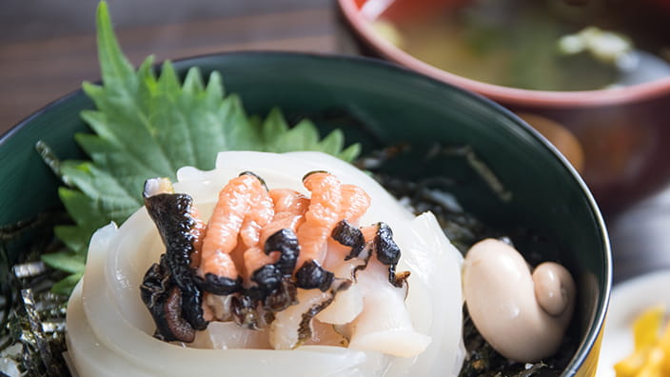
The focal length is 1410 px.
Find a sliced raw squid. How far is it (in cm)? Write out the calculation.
Pixel: (280, 351)
Endpoints: (66, 357), (460, 314)
Span in pixels = sqrt((460 - 66)^2 + (357 - 314)^2) = 396 px
True span: about 9.0 cm
Distance from the camera = focal length * true span / span in pixels = 1410 * 9.0 / 396 = 32.0 cm
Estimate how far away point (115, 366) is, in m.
0.32
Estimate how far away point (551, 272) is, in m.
0.36
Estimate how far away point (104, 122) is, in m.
0.39
